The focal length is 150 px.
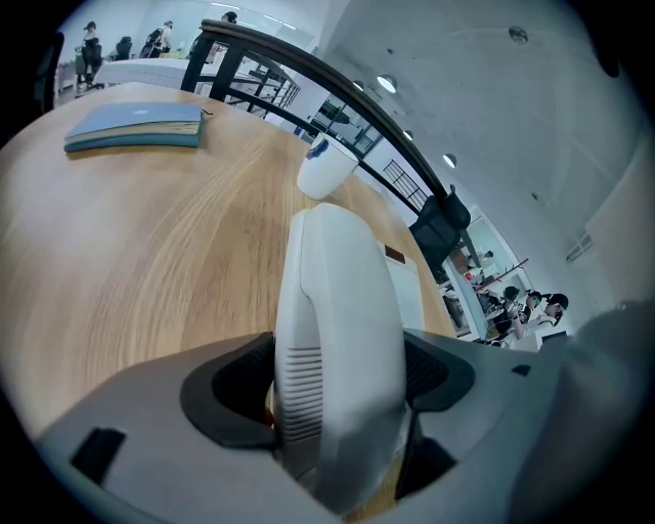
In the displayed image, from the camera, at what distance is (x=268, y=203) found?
18.9 centimetres

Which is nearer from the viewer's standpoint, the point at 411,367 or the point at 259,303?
the point at 411,367

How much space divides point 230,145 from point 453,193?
1.067 m

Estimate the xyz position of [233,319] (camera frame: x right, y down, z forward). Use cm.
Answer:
(-7.2, 4.7, 10.3)

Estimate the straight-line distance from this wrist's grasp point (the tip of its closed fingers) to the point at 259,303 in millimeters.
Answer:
69

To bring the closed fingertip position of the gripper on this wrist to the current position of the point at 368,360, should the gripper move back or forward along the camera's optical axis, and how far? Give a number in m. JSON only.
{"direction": "back", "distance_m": 0.051}

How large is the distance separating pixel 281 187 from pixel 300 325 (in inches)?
8.54

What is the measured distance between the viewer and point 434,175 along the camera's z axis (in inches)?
27.93

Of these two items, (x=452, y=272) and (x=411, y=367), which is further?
(x=452, y=272)

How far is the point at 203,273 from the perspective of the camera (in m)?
0.105

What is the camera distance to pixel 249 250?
0.141 m

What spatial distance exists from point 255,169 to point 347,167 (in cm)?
14.3

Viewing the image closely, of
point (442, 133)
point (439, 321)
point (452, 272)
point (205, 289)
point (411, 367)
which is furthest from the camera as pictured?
point (442, 133)

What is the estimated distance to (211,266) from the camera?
0.111 metres

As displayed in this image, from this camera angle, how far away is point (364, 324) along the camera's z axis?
6.8 centimetres

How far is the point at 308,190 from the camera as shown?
24.7cm

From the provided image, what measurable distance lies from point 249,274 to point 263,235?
50mm

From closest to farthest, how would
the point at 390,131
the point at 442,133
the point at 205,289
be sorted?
the point at 205,289
the point at 390,131
the point at 442,133

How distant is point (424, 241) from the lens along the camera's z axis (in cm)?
88.5

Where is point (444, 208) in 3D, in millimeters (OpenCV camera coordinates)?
(698, -305, 780)

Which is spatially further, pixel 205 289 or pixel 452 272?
pixel 452 272

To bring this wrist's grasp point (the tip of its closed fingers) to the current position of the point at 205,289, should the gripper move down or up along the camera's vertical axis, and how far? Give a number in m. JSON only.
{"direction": "up", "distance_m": 0.030}

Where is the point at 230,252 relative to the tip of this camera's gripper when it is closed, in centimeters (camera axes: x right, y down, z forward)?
(-9.7, -6.0, 1.9)

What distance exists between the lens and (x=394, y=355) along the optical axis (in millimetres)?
65

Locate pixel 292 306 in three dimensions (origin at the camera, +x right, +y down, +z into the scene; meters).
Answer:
(-0.019, 0.025, 0.077)

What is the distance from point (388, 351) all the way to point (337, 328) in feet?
0.095

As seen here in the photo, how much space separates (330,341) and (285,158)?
0.346m
